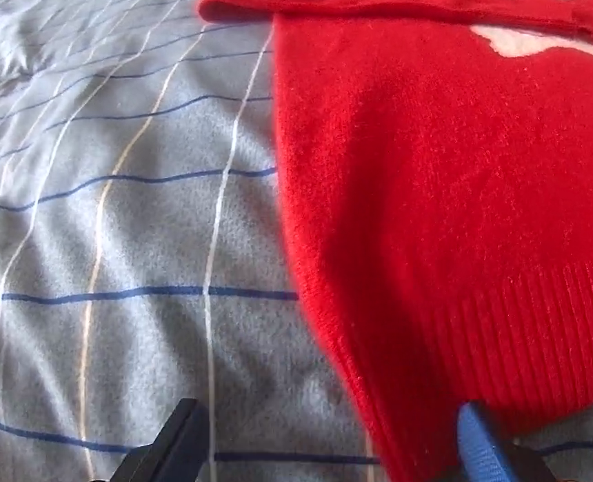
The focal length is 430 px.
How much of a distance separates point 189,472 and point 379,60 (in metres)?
0.183

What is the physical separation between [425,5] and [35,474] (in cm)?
30.3

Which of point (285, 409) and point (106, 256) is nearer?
point (285, 409)

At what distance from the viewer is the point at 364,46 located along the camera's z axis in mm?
198

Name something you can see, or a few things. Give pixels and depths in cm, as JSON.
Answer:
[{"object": "red sweater", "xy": [534, 181], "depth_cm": 13.2}, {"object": "blue checked duvet", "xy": [26, 223], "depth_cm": 16.4}, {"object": "white motif", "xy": [556, 45], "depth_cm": 19.7}]

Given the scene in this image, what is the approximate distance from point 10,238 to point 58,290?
1.88 inches

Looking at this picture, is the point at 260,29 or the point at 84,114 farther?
the point at 260,29

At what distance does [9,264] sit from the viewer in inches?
5.91

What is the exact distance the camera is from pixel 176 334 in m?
0.128

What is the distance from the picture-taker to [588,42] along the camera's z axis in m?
0.206

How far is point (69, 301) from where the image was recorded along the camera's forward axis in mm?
138

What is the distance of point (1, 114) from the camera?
0.828 feet

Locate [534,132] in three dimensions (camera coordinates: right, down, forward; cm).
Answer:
(9.2, -4.5, 14.5)

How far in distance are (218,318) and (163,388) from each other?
0.028m

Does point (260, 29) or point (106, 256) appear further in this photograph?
point (260, 29)

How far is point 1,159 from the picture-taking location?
0.686 ft

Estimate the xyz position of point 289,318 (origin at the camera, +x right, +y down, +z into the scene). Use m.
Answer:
(-0.002, 0.023, 0.126)

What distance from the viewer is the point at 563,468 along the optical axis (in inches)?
3.89
